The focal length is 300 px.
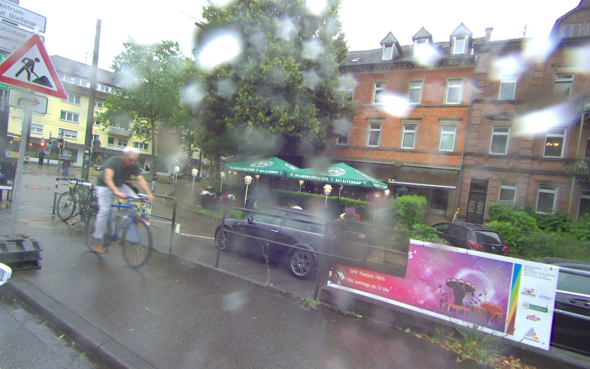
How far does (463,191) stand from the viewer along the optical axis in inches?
866

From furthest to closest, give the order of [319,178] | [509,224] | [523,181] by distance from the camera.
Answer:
1. [523,181]
2. [509,224]
3. [319,178]

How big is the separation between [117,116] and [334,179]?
29094 millimetres

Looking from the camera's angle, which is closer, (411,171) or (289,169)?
(289,169)

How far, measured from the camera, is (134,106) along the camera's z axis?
32.5 metres

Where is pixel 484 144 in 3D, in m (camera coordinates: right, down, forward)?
(13.33, -3.33, 21.52)

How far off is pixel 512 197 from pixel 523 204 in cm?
113

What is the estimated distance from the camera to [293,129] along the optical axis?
1969 centimetres

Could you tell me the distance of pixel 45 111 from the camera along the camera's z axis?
4122mm

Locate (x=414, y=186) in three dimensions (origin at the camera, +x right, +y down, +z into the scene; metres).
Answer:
(8.14, -0.39, 20.82)

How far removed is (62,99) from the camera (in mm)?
4236

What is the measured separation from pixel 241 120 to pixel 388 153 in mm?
12569

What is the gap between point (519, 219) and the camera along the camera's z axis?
1572 centimetres

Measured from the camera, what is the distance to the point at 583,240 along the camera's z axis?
15955 millimetres

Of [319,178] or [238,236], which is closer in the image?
[238,236]

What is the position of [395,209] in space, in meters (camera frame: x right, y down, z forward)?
(3.79, 0.61, 11.65)

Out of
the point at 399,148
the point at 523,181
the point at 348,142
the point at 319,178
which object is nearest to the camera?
the point at 319,178

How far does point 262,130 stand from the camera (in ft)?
59.7

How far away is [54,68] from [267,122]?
1426 cm

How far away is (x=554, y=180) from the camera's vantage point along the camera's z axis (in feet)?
64.4

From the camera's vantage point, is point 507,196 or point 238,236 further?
point 507,196

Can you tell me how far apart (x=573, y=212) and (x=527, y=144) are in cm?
488

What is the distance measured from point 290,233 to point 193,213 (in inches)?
424
